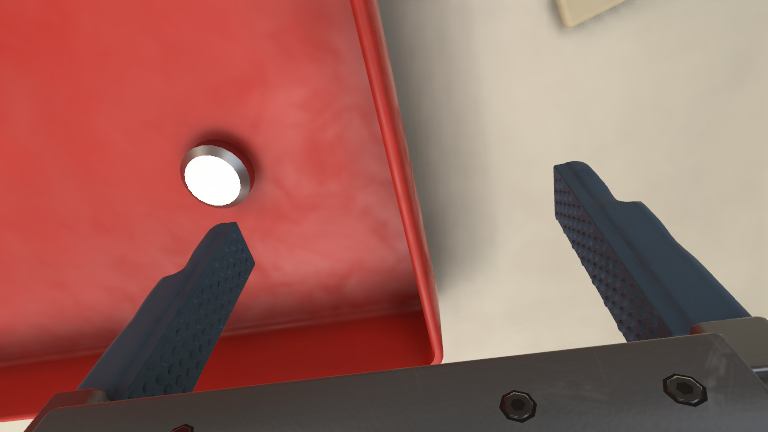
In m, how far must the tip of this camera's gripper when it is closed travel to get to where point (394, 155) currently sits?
0.042

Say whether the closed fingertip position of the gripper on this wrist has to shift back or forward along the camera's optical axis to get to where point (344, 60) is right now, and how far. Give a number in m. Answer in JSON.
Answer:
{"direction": "forward", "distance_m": 0.065}

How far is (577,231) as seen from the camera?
12.4 cm

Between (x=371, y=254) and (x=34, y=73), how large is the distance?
210 mm

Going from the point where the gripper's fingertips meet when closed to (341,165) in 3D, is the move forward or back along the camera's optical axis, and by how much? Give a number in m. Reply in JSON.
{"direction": "forward", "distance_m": 0.095}

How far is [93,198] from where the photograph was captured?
0.881 feet

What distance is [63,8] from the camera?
0.213 metres

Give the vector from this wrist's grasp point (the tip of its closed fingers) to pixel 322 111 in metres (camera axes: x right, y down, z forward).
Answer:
(-0.036, -0.057, 0.079)

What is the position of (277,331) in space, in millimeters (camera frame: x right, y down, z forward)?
(-77, 83, 313)

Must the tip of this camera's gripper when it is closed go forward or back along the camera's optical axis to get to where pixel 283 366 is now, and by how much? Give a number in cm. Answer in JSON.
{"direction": "forward", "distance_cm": 12.9}

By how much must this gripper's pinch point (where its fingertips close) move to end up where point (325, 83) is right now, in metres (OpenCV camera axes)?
(-0.033, -0.070, 0.071)

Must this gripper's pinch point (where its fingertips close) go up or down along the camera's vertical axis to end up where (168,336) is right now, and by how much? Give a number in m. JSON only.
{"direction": "down", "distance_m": 0.030}

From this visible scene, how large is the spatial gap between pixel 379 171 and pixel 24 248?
0.246 m

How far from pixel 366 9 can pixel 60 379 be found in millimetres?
345

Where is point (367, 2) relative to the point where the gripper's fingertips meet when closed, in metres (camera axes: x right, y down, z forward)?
(-0.009, -0.079, 0.005)

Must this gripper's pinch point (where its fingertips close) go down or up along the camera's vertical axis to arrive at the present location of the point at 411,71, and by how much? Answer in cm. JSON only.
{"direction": "up", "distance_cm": 7.6}

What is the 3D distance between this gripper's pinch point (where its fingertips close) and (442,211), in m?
0.119

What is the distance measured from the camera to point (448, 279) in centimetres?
29.6

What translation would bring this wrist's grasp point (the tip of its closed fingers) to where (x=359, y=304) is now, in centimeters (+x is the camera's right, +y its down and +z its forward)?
(-2.0, 6.1, 14.9)

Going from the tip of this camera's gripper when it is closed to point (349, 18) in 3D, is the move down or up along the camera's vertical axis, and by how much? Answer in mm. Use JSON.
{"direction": "up", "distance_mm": 96}
